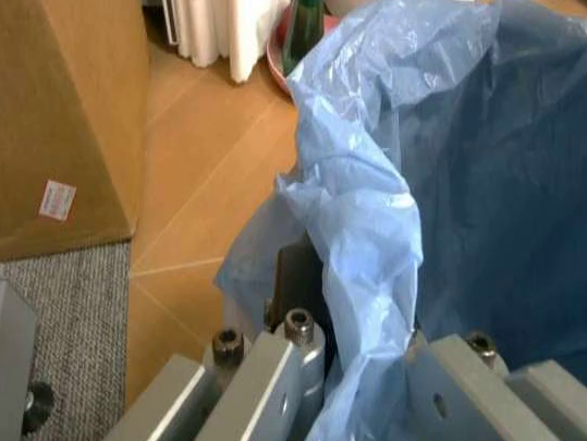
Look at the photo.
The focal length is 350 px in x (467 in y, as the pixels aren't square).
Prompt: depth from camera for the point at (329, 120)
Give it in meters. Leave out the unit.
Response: 0.093

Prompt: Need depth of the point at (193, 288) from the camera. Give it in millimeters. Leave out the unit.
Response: 455

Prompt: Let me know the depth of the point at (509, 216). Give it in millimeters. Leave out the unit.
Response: 184

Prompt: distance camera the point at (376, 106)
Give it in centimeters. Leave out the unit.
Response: 11.4

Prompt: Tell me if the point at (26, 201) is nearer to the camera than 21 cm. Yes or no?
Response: No

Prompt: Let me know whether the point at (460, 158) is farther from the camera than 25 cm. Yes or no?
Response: No

